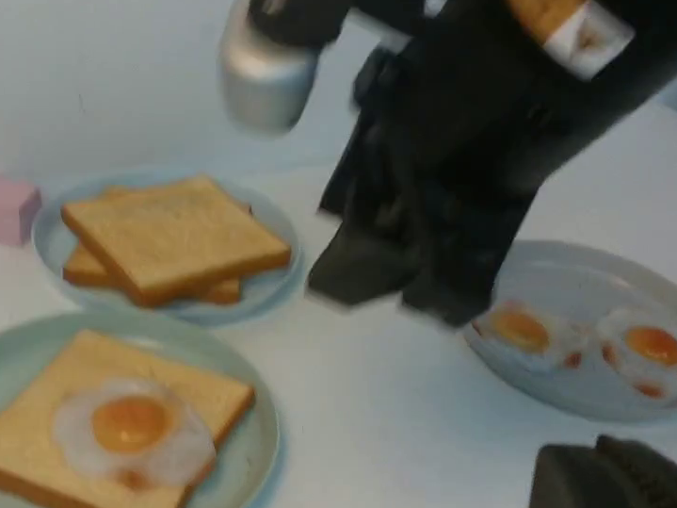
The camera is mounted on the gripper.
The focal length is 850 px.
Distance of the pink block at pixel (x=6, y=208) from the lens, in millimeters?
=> roughly 580 mm
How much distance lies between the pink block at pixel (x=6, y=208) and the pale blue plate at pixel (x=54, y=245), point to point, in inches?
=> roughly 1.6 in
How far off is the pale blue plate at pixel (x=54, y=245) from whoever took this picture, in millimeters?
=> roughly 595 mm
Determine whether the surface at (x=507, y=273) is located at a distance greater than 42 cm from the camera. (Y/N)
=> Y
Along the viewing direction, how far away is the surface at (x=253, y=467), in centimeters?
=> roughly 45.5 cm
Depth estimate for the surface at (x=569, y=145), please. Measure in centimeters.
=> roughly 26.4 cm
